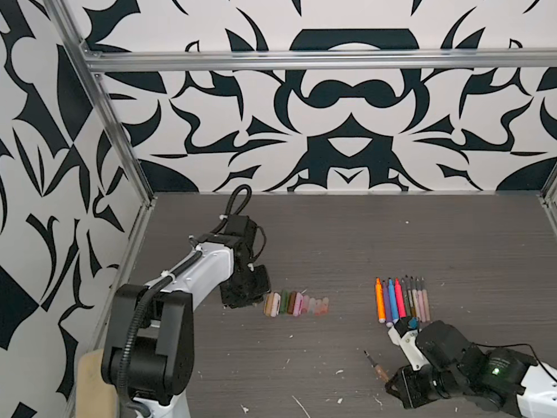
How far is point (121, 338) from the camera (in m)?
0.510
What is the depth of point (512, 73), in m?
1.003
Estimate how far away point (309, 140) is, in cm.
114.5
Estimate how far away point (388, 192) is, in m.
1.268
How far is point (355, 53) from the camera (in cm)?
94.0
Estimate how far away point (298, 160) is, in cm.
119.3
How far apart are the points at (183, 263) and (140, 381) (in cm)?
17.1
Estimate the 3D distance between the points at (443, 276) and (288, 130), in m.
0.548
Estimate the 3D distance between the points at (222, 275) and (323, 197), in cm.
61.8
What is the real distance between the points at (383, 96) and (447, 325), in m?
0.634
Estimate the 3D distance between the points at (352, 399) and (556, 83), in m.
0.871
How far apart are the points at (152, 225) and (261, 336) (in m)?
0.504
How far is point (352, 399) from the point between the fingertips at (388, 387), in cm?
10.4
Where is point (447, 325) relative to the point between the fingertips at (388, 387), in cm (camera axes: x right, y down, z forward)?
6.4, -15.3, -17.1
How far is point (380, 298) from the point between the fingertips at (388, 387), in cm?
24.7
